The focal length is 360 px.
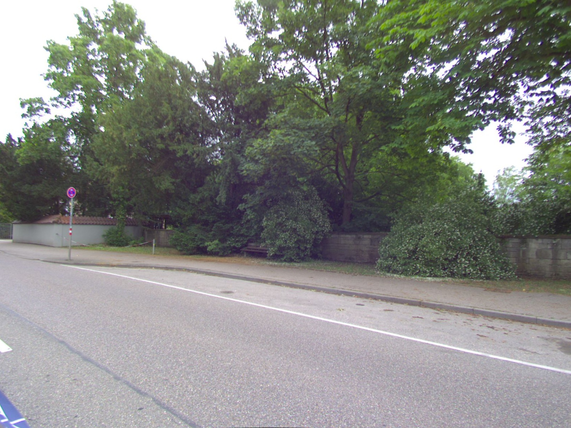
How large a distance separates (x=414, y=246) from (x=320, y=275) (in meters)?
3.04

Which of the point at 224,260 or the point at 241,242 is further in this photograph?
the point at 241,242

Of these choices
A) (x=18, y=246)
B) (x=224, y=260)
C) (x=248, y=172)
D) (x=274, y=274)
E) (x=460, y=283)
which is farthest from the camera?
(x=18, y=246)

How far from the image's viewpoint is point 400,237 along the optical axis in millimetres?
11896

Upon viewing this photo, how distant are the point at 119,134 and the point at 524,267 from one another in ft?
53.5

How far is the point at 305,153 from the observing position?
11.3m

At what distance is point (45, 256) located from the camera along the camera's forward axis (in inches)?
657

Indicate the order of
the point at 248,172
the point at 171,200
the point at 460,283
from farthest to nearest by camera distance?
the point at 171,200, the point at 248,172, the point at 460,283

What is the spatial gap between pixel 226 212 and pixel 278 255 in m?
3.65

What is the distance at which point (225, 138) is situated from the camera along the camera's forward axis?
60.1 feet

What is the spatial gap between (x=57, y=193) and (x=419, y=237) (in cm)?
2208

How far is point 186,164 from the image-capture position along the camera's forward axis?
18.1 m

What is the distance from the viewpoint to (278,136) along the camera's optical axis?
10.8 metres

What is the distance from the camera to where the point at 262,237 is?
14558mm

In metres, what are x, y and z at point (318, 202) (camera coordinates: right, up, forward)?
(1.63, 0.58, 17.70)

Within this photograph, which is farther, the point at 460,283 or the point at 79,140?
the point at 79,140

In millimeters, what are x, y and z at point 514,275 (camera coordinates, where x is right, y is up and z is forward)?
(6689, -1739, 10696)

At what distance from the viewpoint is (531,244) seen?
11.8m

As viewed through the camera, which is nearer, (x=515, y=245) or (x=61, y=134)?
(x=515, y=245)

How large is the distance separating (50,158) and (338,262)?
1860 cm

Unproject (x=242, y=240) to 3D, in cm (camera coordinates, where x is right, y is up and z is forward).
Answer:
(-210, -127, 1738)

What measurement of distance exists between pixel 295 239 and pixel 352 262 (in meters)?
2.98

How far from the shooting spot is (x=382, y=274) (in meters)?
11.7
